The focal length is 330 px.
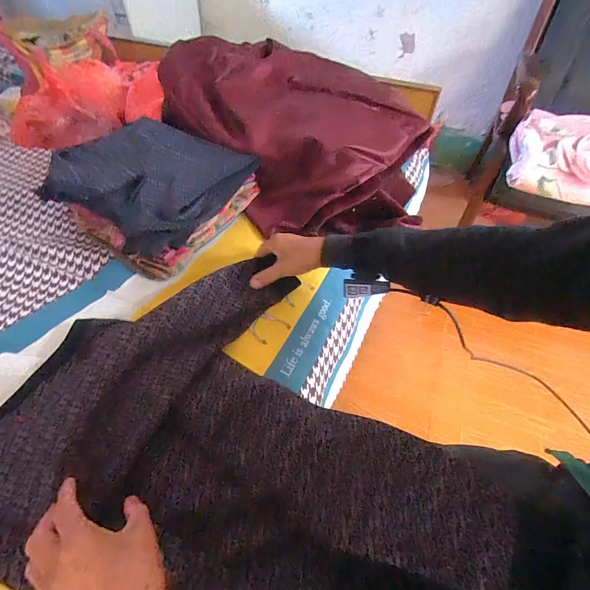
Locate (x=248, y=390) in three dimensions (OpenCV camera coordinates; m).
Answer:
(-0.062, 0.126, 0.435)

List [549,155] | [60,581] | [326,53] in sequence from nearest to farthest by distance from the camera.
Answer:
[60,581] → [549,155] → [326,53]

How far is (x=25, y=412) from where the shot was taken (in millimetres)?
390

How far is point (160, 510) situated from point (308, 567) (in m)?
0.170

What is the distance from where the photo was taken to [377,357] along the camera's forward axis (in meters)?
1.107

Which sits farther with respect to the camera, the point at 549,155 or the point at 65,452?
the point at 549,155

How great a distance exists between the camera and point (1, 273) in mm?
597

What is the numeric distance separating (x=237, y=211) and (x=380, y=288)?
370 millimetres

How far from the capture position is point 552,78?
1.263 m

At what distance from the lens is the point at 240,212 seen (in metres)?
0.705

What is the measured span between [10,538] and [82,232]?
535 mm

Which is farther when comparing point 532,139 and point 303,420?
point 532,139

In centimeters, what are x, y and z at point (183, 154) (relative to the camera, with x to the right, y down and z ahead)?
(-23.1, -29.2, 66.6)

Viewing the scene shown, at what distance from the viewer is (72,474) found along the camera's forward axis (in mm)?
363

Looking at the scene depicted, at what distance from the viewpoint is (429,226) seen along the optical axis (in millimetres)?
1600

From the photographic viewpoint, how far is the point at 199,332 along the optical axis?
48.0 cm

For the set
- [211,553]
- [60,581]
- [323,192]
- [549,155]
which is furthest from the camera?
[549,155]

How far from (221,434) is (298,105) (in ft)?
2.151

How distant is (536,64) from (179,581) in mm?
1813

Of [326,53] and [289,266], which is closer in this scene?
[289,266]

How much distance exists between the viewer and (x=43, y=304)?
54.7 centimetres

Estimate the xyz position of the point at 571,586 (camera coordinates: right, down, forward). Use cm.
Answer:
(25.9, 27.3, 31.6)

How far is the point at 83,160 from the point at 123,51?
0.629 metres
